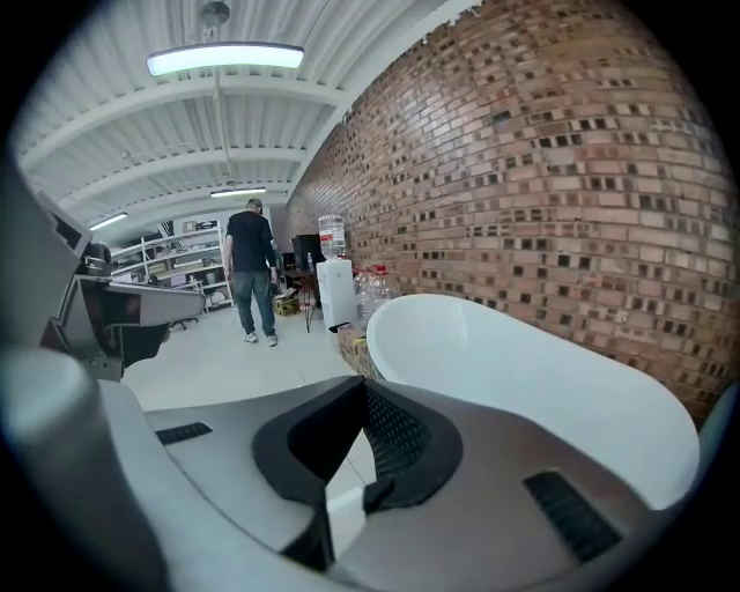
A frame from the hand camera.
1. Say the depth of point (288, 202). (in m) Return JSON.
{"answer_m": 4.176}
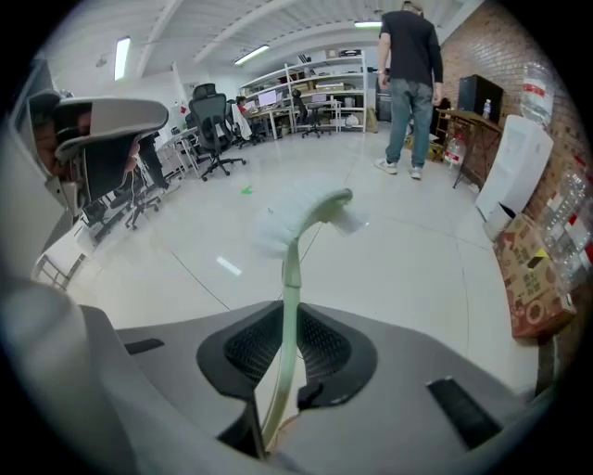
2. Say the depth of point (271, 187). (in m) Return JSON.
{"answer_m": 1.211}
